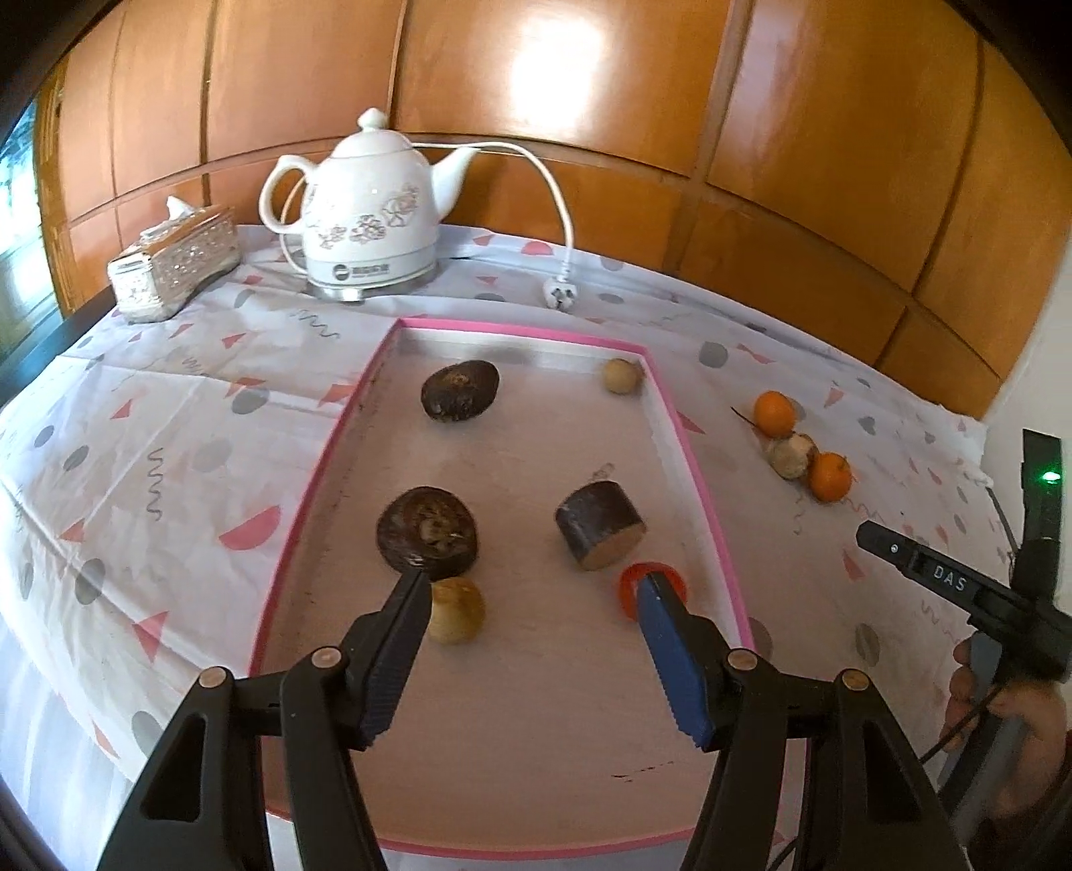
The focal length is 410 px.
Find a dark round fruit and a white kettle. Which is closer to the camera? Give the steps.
Dark round fruit: pixel (426, 530), depth ~ 16.2 cm
White kettle: pixel (374, 204), depth ~ 29.4 cm
Comparison: 16.2 < 29.4
Closer to the camera: dark round fruit
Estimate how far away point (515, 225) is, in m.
0.450
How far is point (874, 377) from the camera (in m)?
0.451
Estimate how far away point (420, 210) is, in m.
0.324
